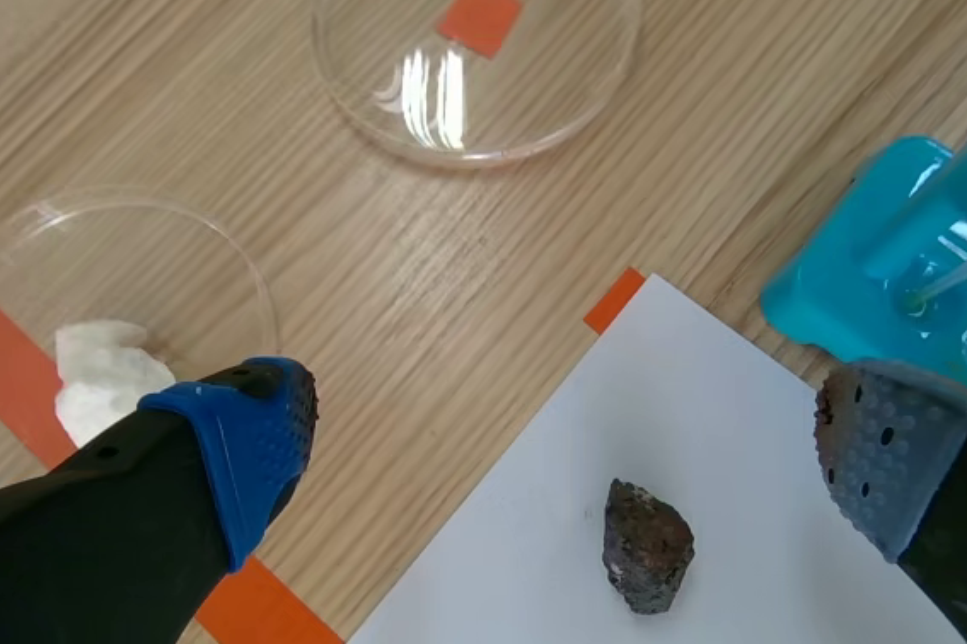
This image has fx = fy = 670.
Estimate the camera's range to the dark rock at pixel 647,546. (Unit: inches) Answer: Around 5.4 inches.
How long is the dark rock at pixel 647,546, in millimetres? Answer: It comes to about 27 millimetres.
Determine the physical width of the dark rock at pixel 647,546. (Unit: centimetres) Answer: Close to 1.9 centimetres.
